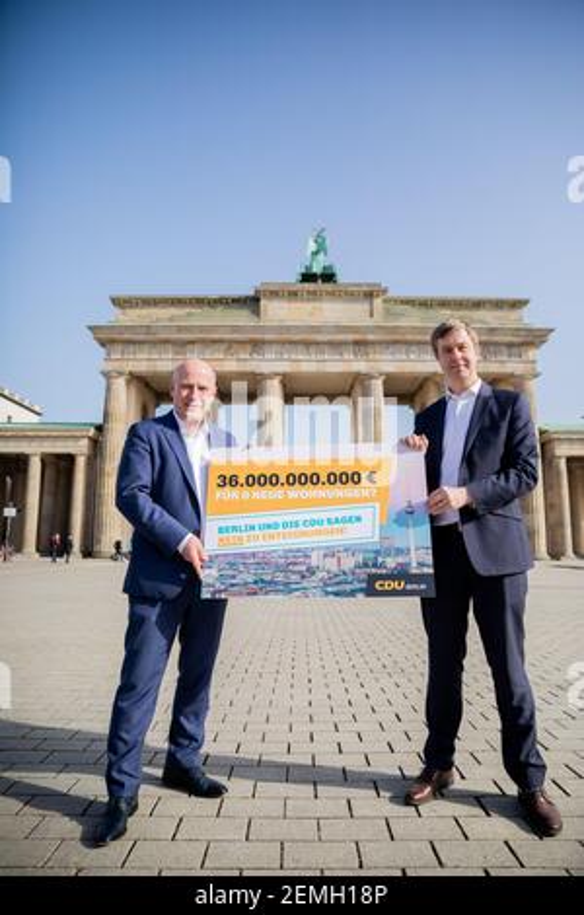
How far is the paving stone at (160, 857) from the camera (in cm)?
262.3
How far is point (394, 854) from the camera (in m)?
2.64
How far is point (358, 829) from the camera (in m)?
2.90
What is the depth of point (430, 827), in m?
2.91
